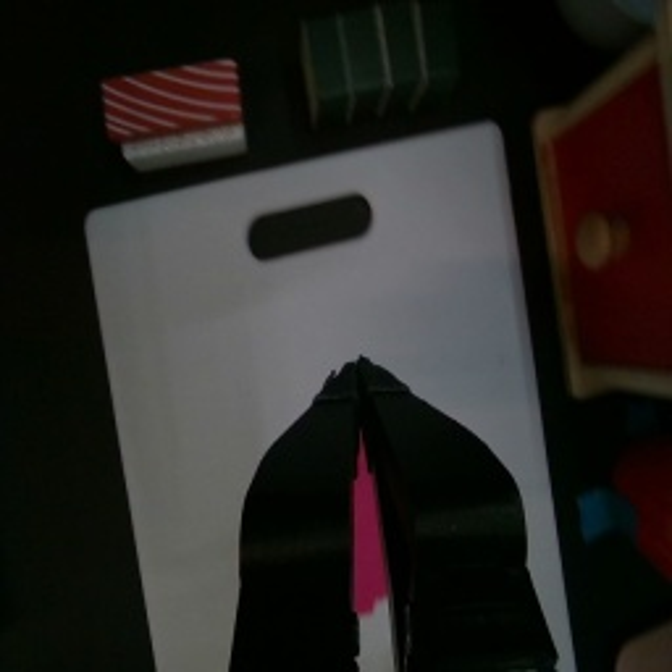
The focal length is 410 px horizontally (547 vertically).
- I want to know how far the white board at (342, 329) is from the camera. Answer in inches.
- The camera is 10.5 in from the white board at (342, 329).
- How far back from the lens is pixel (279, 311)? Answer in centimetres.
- Pixel (279, 311) sits about 26.1 cm away.
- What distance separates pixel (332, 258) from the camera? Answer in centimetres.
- Estimated at 26.5 cm.
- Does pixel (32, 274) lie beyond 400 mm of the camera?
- nope
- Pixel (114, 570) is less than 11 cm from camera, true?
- nope
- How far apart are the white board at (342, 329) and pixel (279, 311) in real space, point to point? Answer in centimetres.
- Around 4.1 cm, point to point.
